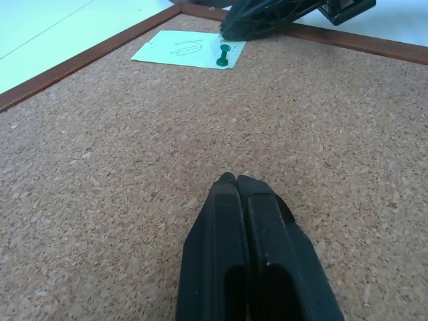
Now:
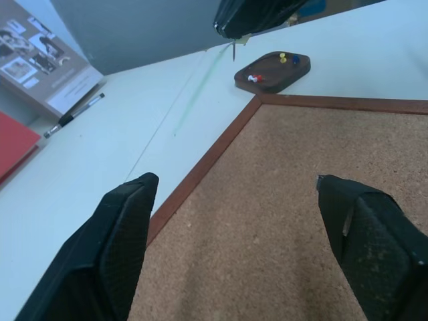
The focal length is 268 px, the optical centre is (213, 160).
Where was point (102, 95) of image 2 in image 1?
out of view
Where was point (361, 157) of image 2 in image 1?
[264, 80]
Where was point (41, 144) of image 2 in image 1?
out of view
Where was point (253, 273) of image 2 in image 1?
[59, 194]
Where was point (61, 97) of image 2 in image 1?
out of view
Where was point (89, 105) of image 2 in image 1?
out of view
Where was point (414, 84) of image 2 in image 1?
[355, 24]
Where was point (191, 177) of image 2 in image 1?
[51, 74]
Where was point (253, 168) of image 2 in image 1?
[131, 74]
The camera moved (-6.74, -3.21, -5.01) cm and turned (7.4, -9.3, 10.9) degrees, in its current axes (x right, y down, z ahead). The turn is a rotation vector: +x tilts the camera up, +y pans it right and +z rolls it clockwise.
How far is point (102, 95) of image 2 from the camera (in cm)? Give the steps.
Match in image 1: out of view, so can't triangulate
Depth ≈ 63.2 cm
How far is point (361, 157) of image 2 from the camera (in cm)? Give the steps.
Match in image 1: (264, 80)
Lens distortion: small
With the camera's turn undone = (264, 80) rotated by (-7.4, 9.3, -10.9) degrees = (295, 102)
Shift in x = 295 - 361 = -66 px
Pixels from centre = 295 - 213 = 82 px
Depth = (focal length × move right - pixels from centre × move ahead) / shift = (268 × (-6.74) - 82 × (-5.01)) / (-66) = (-1806.32 - (-410.82)) / (-66) = -1395.5 / (-66) = 21.1 cm
